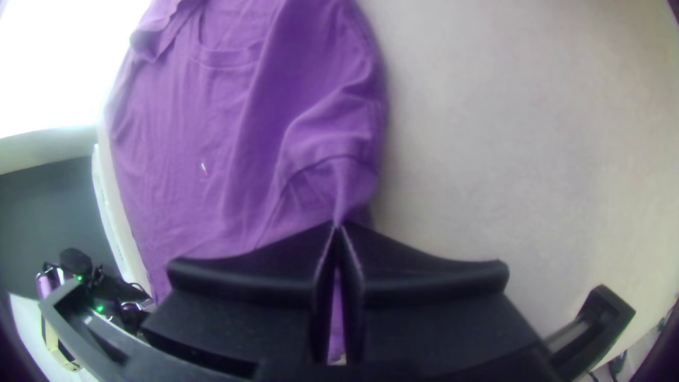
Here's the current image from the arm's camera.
How far does the camera sit from the surface at [356, 206]? Answer in millimeters. A rough figure will do. Number only. -> 116
Estimate depth: the surface at [380, 235]. Answer in millimeters. A rough figure will do. Number only. -> 78
Between the surface at [436, 20] and the surface at [514, 140], how far is it? Answer in millimeters. A rough figure will do. Number only. -> 68
I want to know how far the surface at [506, 28] is from the camera. Answer in millimeters. A rough figure will do. Number only. -> 83
Measure how far the surface at [356, 206] and the surface at [380, 235] are from each other. Answer in millimeters. A rough figure will do. Number only. -> 39
I'm wondering how far the surface at [177, 135] is from the surface at [172, 215]. Answer in millimeters. A rough figure will do. Number only. -> 105
